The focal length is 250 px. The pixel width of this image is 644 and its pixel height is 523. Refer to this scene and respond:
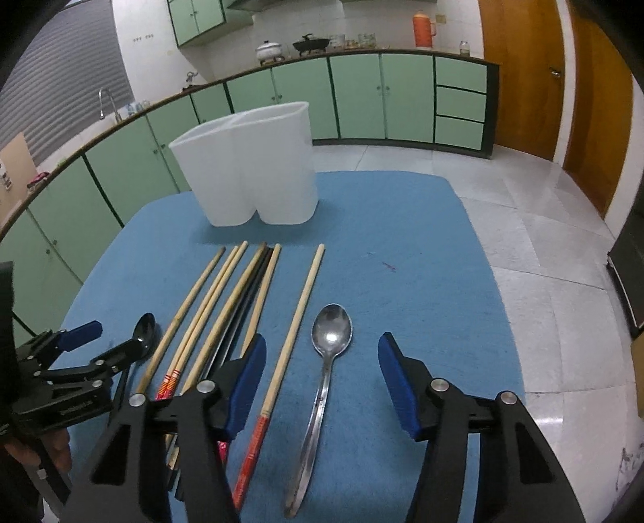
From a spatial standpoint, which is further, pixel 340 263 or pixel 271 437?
pixel 340 263

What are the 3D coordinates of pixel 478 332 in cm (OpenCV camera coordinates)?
(11.4, 4.3, 15.1)

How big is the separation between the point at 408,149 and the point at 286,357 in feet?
6.085

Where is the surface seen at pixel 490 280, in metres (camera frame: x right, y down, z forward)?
(0.146, 0.005, 0.179)

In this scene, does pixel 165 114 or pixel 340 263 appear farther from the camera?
pixel 165 114

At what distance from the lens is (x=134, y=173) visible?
1081 millimetres

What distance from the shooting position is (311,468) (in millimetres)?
110

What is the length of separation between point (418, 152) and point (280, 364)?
1828mm

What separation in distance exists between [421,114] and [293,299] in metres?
1.798

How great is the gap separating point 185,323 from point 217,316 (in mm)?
35

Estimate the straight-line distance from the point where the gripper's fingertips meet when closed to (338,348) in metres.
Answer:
0.033

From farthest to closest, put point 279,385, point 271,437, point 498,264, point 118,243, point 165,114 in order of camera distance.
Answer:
point 165,114, point 498,264, point 118,243, point 279,385, point 271,437

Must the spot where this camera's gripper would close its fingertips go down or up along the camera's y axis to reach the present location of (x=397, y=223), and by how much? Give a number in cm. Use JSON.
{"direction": "up", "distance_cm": 8.8}

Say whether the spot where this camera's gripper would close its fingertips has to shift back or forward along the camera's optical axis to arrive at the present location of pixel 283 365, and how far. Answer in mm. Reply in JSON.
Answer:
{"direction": "forward", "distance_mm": 28}

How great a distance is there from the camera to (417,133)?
4.927 ft

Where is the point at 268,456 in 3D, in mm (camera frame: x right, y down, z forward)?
(-33, 112, 119)

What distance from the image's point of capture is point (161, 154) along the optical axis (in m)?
1.221

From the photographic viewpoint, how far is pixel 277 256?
0.762 feet

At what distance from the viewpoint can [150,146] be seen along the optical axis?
112.4cm

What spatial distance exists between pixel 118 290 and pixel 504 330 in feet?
1.382

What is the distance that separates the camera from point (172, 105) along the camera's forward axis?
3.818 feet

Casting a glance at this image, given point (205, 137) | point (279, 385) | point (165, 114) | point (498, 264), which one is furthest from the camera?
point (165, 114)

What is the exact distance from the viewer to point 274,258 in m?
0.229

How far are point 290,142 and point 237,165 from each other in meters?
0.062

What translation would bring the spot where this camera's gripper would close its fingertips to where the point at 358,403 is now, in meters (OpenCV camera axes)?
(0.021, 0.043, 0.007)

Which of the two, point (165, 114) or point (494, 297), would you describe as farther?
point (165, 114)

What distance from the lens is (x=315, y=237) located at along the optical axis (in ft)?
0.805
